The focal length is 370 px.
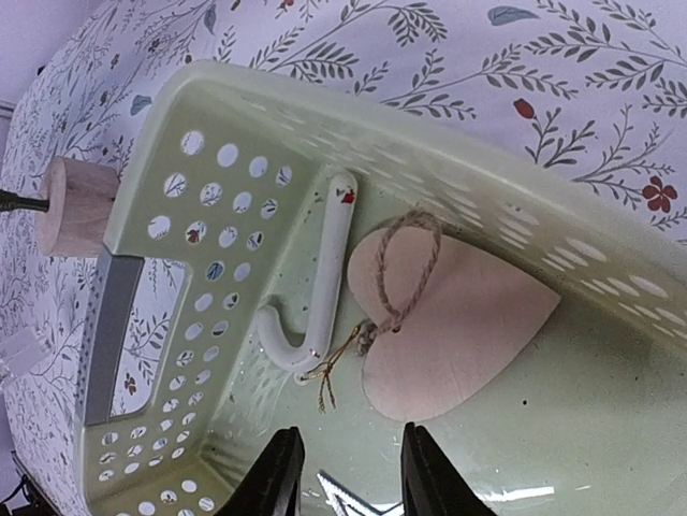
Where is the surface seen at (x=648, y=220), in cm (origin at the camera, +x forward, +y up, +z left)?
(10.3, 1.3, -11.3)

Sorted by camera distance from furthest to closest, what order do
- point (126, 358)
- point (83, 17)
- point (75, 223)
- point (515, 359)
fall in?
point (83, 17) → point (126, 358) → point (75, 223) → point (515, 359)

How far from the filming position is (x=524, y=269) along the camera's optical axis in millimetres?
123

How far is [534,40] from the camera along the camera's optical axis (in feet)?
0.401

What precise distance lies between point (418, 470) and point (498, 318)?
6.7 cm

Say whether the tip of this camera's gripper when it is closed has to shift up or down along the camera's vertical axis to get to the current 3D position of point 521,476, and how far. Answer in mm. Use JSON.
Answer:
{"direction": "down", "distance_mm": 36}

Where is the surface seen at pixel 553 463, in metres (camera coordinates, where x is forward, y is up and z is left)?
(0.112, -0.081, -0.082)

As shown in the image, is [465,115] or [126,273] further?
[465,115]

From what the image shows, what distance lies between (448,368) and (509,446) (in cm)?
4.3

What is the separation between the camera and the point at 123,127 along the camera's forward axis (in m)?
0.245

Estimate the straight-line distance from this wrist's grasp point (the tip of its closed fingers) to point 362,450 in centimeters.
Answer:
6.3

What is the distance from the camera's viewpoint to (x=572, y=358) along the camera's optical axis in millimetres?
112

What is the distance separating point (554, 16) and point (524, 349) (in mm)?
141

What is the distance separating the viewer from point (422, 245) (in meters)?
0.136

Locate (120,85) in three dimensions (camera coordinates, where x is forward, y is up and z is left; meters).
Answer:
(0.257, 0.151, 0.198)

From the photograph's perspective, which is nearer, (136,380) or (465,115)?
(465,115)

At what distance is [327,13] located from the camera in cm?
16.7

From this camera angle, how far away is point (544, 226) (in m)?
0.065

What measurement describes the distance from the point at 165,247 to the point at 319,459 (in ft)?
0.387

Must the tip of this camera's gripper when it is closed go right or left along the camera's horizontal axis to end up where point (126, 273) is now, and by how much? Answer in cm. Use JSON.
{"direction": "left", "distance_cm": 7.3}

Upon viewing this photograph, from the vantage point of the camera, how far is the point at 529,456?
4.57 inches

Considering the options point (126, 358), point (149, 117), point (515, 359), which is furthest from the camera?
point (126, 358)

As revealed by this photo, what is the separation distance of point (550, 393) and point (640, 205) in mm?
78

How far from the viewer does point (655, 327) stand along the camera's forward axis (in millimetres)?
91

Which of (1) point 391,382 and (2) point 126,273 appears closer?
(2) point 126,273

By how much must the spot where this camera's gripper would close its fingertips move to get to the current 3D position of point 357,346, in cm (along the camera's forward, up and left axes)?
(5.4, 1.5, -0.4)

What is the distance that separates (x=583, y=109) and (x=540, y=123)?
0.020 m
